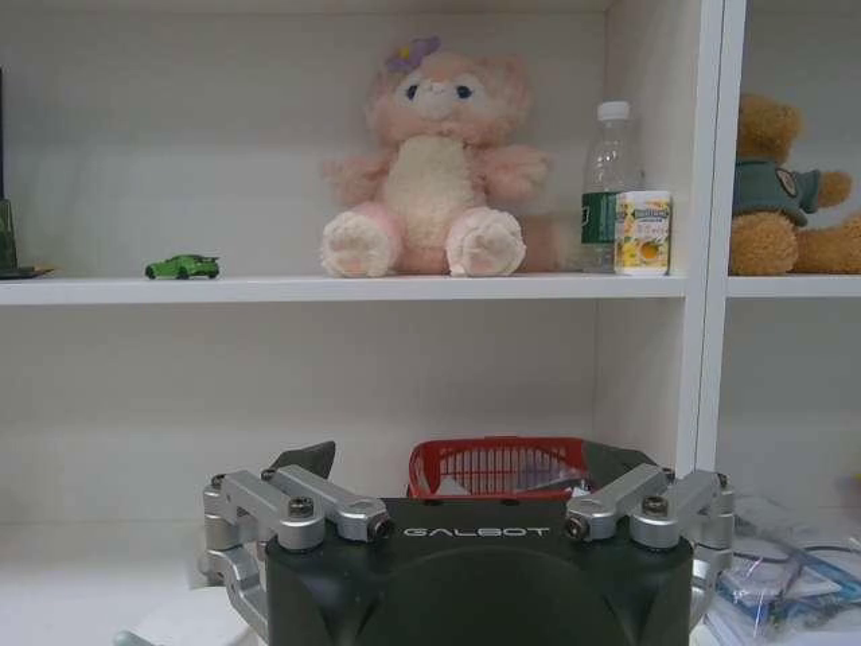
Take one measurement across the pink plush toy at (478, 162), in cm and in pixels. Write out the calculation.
Real span: about 20.6 cm
Edges: (359, 156), (547, 166)
Span in the image = sqrt((547 - 359)^2 + (166 - 156)^2) = 188 px
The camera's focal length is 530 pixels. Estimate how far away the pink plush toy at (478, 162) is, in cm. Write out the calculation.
Depth = focal length * real span / span in the image = 530 * 20.6 / 188 = 58.1 cm
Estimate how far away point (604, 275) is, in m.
0.53
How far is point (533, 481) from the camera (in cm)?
71.9
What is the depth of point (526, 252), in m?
0.64
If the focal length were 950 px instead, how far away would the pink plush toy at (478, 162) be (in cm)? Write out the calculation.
Depth = focal length * real span / span in the image = 950 * 20.6 / 188 = 104.1 cm
